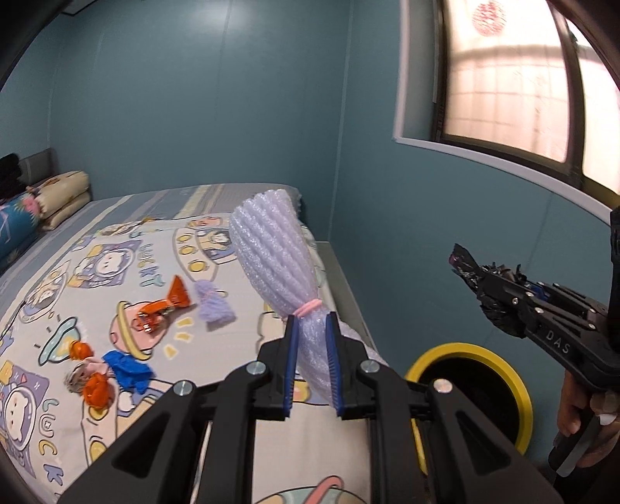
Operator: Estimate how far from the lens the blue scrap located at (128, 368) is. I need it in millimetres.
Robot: About 270 millimetres from the camera.
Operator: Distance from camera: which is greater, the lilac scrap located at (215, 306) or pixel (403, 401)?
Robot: The lilac scrap located at (215, 306).
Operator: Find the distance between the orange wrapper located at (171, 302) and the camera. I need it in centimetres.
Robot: I'd estimate 40.7 centimetres.
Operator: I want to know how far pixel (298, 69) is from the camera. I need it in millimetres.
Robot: About 1203 millimetres.
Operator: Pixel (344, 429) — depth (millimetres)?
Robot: I'd estimate 272 millimetres.
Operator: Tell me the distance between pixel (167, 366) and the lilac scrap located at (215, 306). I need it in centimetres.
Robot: Approximately 14.4 centimetres.
